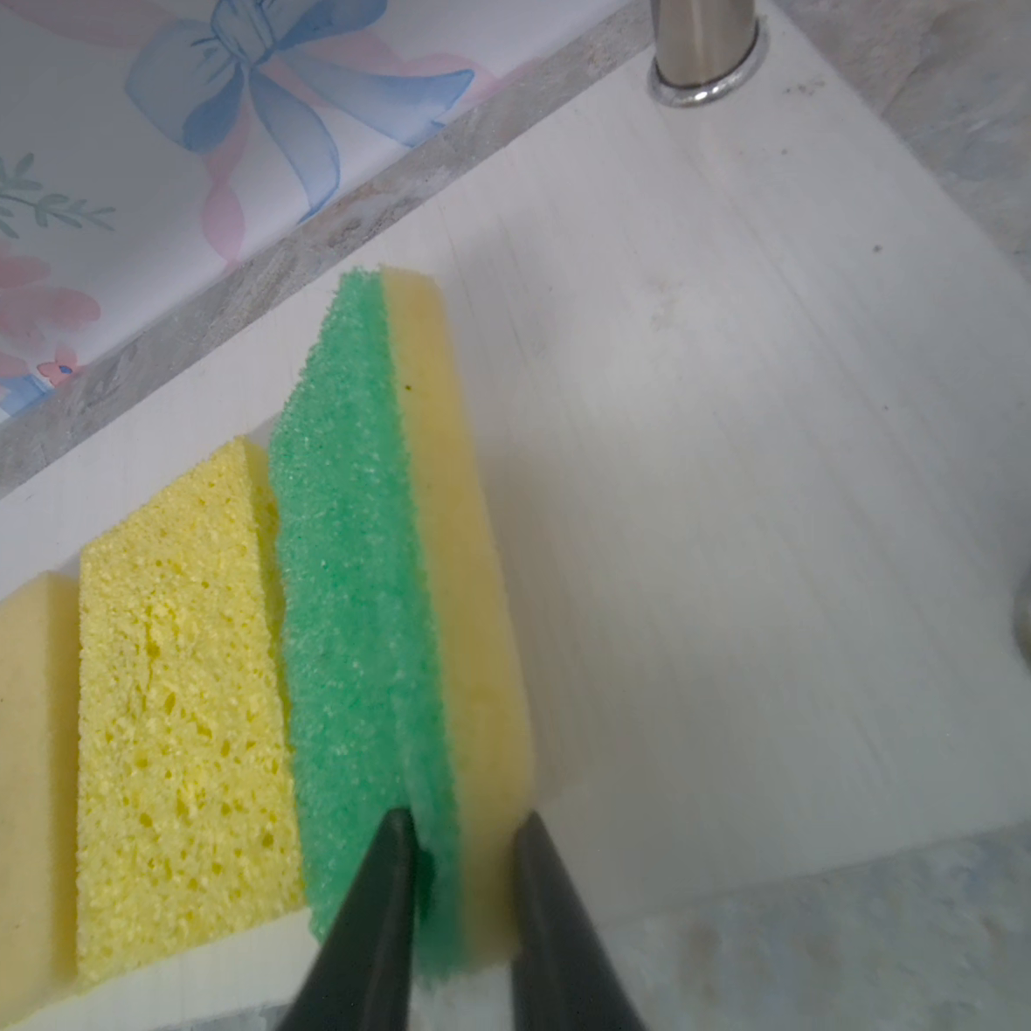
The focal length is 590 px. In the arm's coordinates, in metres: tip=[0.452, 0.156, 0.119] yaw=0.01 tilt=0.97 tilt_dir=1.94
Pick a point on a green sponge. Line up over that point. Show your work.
Green sponge: at (408, 705)
Going straight down, the gripper lands at: (530, 827)
Error right in the picture ≈ 0.000 m
Error up in the picture ≈ 0.018 m
Picture right, in the arm's axes = (cos(yaw), sin(yaw)) = (cos(0.01), sin(0.01)) = (1.000, 0.010)
Picture up, in the arm's axes = (-sin(yaw), cos(yaw)) = (-0.010, 1.000)
Move = error right × picture right + error up × picture up = 0.000 × (1.000, 0.010) + 0.018 × (-0.010, 1.000) = (0.000, 0.018) m
Target = tip + move = (0.452, 0.156) + (0.000, 0.018) = (0.452, 0.174) m
Distance to move = √(0.000² + 0.018²) = 0.018 m
Already lined up (within 0.02 m)? 0.018 < 0.02, so yes
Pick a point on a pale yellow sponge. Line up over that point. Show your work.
Pale yellow sponge: at (186, 785)
Going straight down, the gripper lands at: (530, 827)
Error right in the picture ≈ -0.088 m
Error up in the picture ≈ 0.008 m
Picture right, in the arm's axes = (cos(yaw), sin(yaw)) = (cos(0.01), sin(0.01)) = (1.000, 0.010)
Picture up, in the arm's axes = (-sin(yaw), cos(yaw)) = (-0.010, 1.000)
Move = error right × picture right + error up × picture up = -0.088 × (1.000, 0.010) + 0.008 × (-0.010, 1.000) = (-0.088, 0.007) m
Target = tip + move = (0.452, 0.156) + (-0.088, 0.007) = (0.364, 0.163) m
Distance to move = √((-0.088)² + 0.007²) = 0.088 m
Already lined up (within 0.02 m)? 0.088 ≥ 0.02, so no
